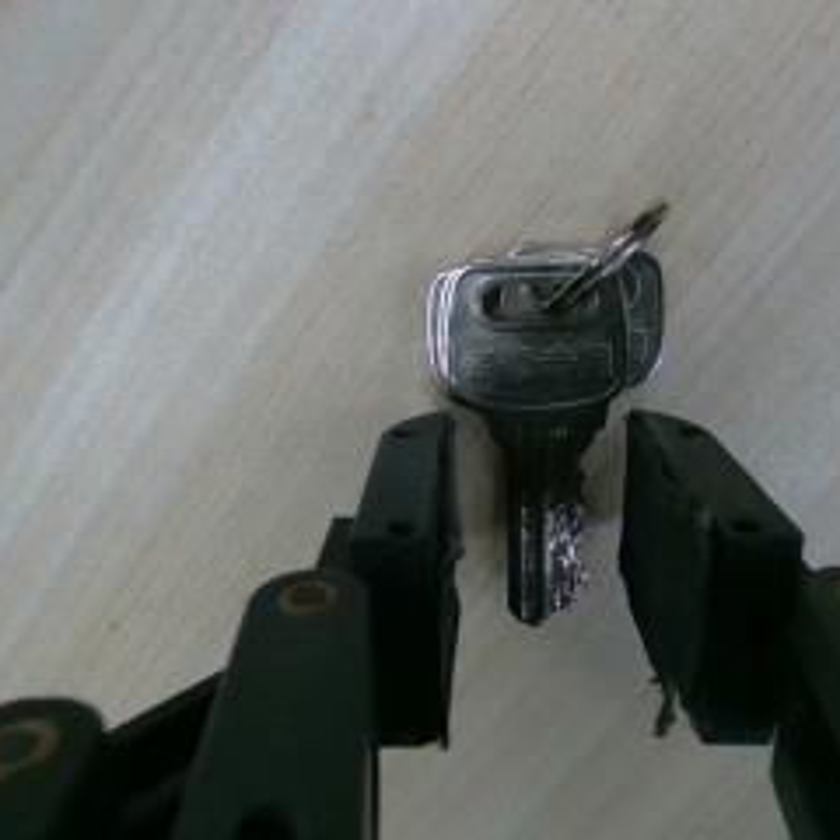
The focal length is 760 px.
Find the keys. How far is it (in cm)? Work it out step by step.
Position in the image: (547, 358)
Endpoints: (546, 246), (546, 617)
Span in the image = 617 − 246 = 371 px
Physical span ≈ 5.1 cm
Depth = focal length × physical span / span in the image = 760 × 5.1 / 371 = 10.4 cm
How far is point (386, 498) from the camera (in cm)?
7.7
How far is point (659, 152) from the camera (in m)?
0.11
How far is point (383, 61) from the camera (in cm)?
10.2
